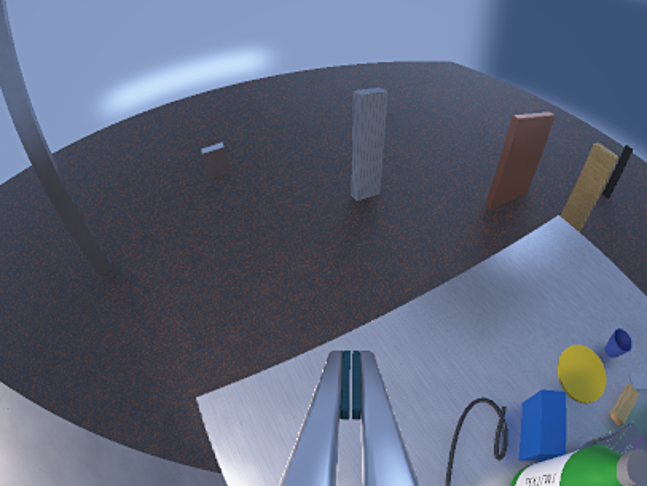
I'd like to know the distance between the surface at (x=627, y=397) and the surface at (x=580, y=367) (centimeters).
10.3 cm

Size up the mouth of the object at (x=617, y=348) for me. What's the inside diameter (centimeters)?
4.0 cm

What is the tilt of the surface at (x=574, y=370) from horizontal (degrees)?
0 deg

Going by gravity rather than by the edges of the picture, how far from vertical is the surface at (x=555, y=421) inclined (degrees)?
90 deg

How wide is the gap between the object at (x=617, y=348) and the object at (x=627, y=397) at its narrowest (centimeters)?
5.0 cm

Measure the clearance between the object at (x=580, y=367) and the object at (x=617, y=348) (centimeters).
2.4 cm

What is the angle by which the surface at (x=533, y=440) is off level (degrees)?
89 deg

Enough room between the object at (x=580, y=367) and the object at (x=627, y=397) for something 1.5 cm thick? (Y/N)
Y

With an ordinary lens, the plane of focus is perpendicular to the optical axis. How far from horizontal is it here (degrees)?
45 deg

